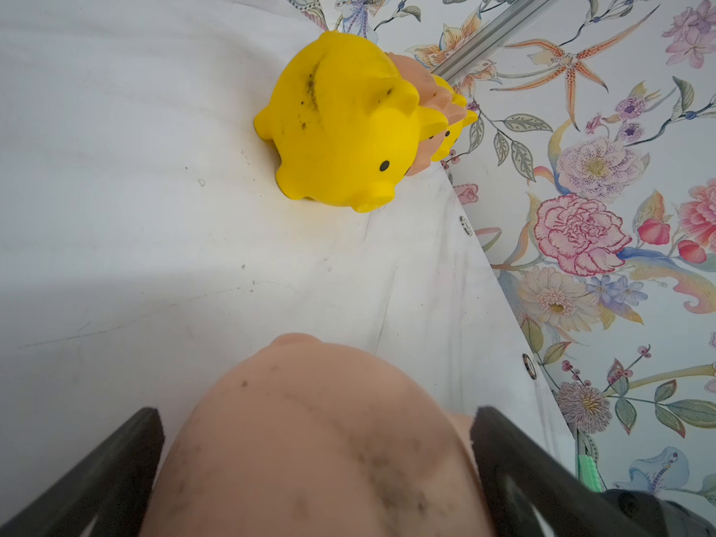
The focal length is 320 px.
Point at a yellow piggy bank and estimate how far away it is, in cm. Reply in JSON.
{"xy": [345, 124], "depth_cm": 19.0}
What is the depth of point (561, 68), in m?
0.62
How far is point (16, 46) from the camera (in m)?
0.14
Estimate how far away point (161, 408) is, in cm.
12.6
